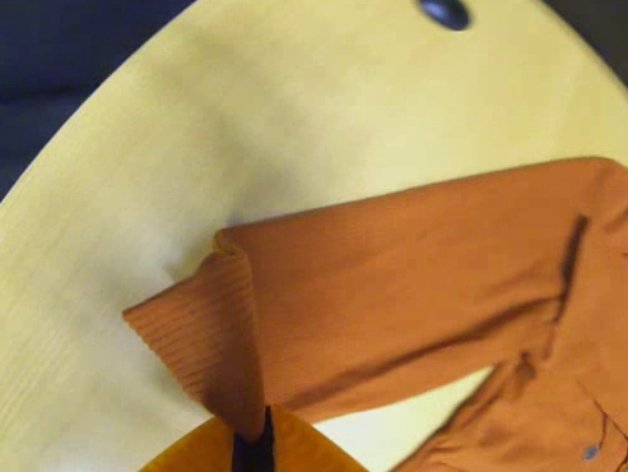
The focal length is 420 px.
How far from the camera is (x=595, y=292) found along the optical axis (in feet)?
0.949

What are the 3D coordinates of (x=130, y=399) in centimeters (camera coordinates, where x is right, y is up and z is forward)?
(-10.1, -10.5, 19.5)

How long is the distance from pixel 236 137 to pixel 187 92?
42 mm

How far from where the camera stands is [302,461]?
10.2 centimetres

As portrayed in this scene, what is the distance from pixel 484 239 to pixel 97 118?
25.5cm

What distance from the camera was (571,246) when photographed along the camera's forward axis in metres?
0.281

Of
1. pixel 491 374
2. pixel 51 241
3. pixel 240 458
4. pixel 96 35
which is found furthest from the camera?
pixel 96 35

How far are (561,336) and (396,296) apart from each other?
0.534ft

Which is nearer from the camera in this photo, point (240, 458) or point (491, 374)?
point (240, 458)

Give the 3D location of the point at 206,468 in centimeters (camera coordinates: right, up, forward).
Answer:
(-2.8, -7.5, 9.5)

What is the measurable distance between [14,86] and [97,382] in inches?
24.85

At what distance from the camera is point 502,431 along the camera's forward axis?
257 mm

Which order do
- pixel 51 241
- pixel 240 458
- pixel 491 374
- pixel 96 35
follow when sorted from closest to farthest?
pixel 240 458 < pixel 51 241 < pixel 491 374 < pixel 96 35

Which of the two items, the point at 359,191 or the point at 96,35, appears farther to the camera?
the point at 96,35

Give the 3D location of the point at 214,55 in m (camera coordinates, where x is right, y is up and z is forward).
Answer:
(-0.057, 0.125, 0.220)

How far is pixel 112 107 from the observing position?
0.661 ft

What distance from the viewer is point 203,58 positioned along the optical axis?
0.218 meters

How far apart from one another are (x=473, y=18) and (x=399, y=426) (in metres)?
0.353

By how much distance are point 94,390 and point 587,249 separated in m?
0.374

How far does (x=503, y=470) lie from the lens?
258 millimetres

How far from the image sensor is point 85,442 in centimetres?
18.5

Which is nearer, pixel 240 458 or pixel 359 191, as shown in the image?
pixel 240 458

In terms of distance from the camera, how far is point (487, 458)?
25.3 cm
